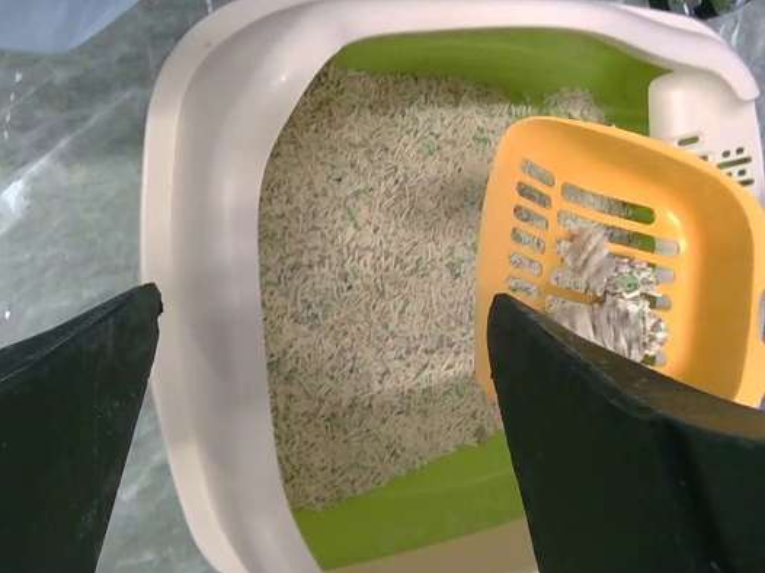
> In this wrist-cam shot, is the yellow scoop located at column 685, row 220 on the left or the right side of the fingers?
right
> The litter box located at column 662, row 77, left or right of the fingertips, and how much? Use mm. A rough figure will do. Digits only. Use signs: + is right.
180
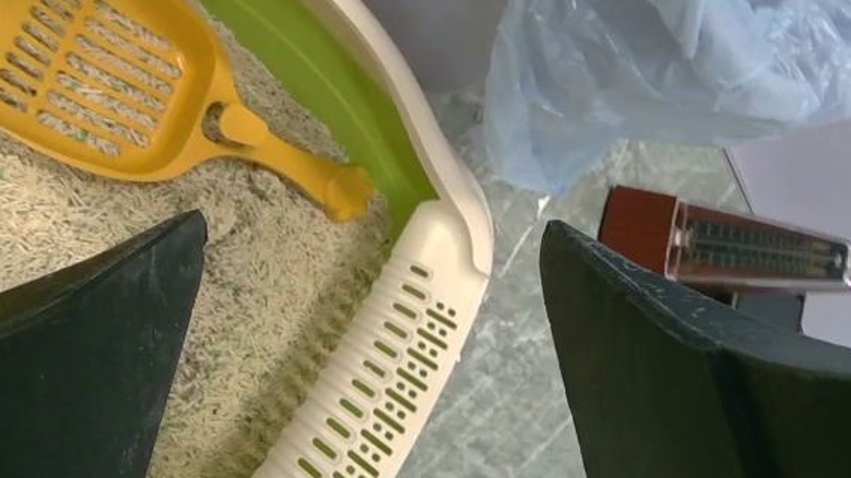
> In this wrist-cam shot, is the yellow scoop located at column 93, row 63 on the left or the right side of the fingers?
left
